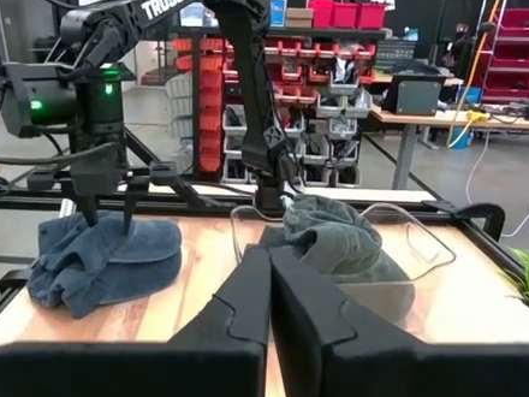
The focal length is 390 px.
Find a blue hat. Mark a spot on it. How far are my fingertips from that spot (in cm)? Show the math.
Where the fingertips would meet: pixel (264, 262), depth ≈ 10.9 cm
Blue hat: pixel (102, 266), depth ≈ 50.7 cm
Forward = object depth − fingertip depth = 50.7 − 10.9 = 39.8 cm
Right of the fingertips ≈ -17.4 cm
Down from the fingertips ≈ 7.4 cm
Straight-line distance = √(forward² + right² + down²) = √(39.8² + (-17.4)² + 7.4²) = 44.1 cm
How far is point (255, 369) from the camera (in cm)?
3.4
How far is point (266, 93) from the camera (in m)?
0.636
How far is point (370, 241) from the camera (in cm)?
44.0
